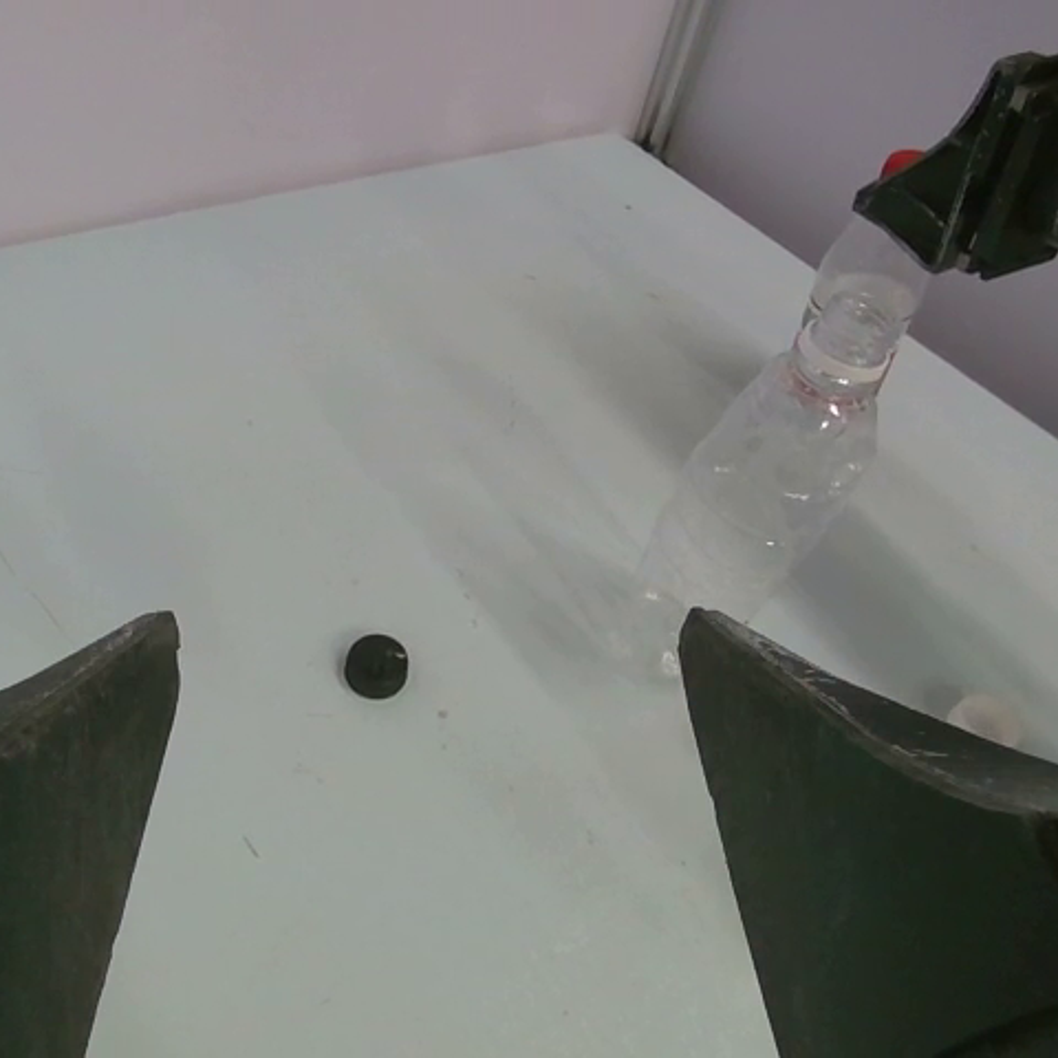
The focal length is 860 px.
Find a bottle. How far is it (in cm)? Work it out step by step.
Location: (776, 468)
Edges: (702, 443), (824, 534)
Apparent size = √((824 - 702)² + (534 - 443)²) = 152 px
Physical size ≈ 6.0 cm
Depth = focal length · physical size / apparent size = 860 · 6.0 / 152 = 33.9 cm
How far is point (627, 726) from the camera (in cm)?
41.5
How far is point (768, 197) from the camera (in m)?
0.83
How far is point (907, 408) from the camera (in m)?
0.62
